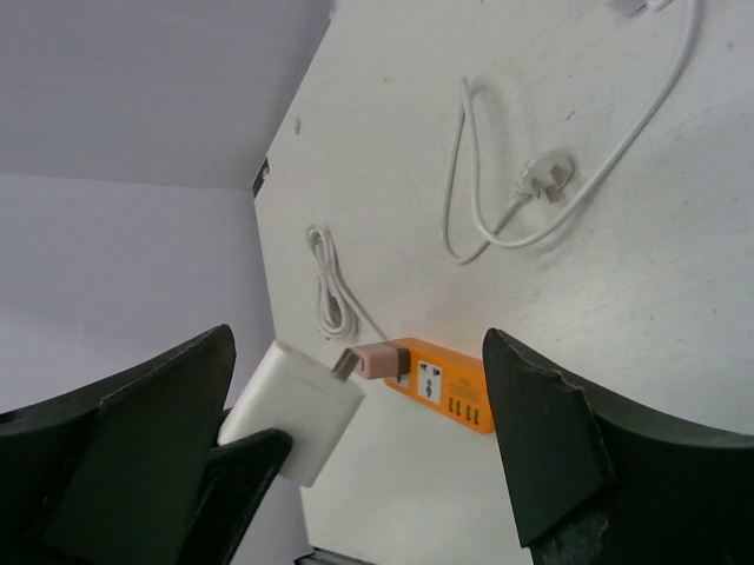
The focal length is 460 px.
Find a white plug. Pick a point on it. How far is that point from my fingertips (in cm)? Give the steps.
Where the fingertips would meet: pixel (357, 340), depth: about 14.9 cm
White plug: pixel (299, 397), depth: about 23.0 cm
Ahead = object depth - fingertip depth = 23.0 - 14.9 = 8.1 cm
Right of the fingertips: about -3.2 cm
Down from the fingertips: about 3.7 cm
Total distance = sqrt(ahead^2 + right^2 + down^2) = sqrt(8.1^2 + (-3.2)^2 + 3.7^2) = 9.5 cm
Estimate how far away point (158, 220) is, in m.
0.90
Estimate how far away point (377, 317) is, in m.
0.56
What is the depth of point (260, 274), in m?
0.97
